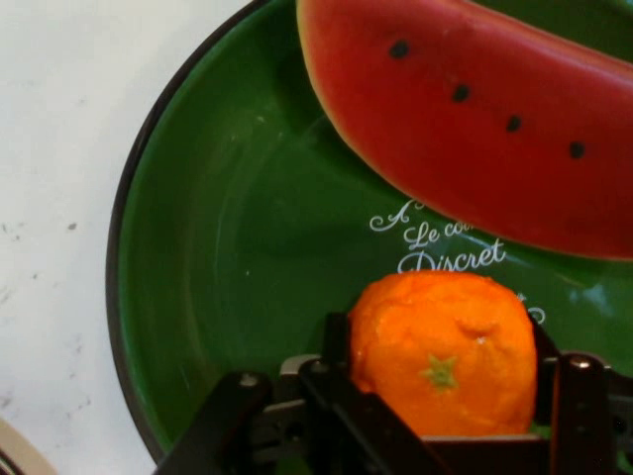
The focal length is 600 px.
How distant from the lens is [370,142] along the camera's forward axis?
202mm

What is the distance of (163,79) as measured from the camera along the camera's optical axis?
242 mm

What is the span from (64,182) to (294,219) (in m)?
0.091

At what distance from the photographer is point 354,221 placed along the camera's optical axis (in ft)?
0.741

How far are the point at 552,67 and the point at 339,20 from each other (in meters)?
0.058

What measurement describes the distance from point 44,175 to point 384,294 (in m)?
0.147

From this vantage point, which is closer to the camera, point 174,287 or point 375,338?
point 375,338

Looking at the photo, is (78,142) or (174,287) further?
(78,142)

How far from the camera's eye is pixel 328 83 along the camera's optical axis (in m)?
0.187

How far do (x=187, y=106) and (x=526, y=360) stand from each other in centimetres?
14.0

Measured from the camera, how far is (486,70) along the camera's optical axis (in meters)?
0.161

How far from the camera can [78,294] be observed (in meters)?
0.225

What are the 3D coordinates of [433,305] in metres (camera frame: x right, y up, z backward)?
(0.031, -0.018, -0.158)

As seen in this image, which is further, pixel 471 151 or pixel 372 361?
pixel 471 151

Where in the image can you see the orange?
(435, 308)

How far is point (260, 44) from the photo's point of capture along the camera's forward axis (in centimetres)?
22.0

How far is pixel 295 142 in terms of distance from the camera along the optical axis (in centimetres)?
23.2

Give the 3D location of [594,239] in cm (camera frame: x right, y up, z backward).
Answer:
(8.9, -0.1, -19.4)
